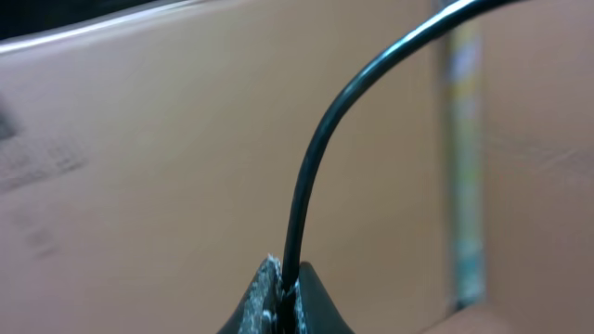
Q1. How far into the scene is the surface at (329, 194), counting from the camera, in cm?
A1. 50.4 centimeters

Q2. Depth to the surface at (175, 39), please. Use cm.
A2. 36.6 centimeters

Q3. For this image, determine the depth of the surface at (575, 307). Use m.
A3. 0.475 meters

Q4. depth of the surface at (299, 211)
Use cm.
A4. 9.0 centimeters

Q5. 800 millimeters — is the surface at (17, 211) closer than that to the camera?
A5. Yes

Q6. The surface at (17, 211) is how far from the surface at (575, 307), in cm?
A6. 82.0 centimeters

